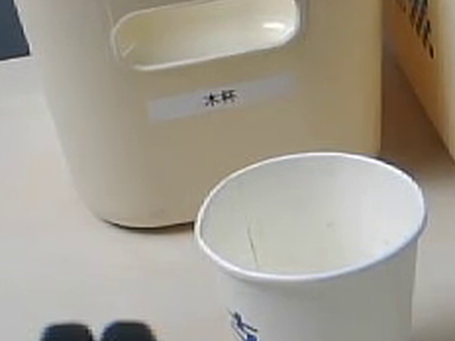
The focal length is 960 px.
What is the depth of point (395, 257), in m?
0.322
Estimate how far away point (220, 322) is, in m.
0.438
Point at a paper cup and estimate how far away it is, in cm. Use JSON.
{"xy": [308, 238], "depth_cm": 39.4}
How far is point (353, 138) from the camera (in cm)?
49.5
